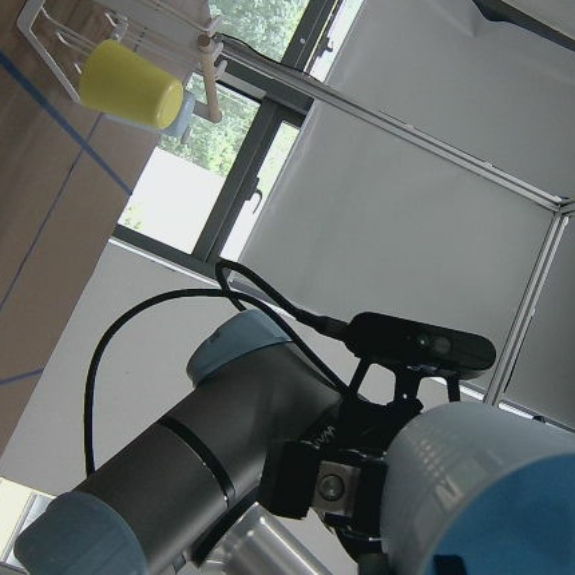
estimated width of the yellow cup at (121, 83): 6 cm
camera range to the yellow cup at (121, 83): 63 cm
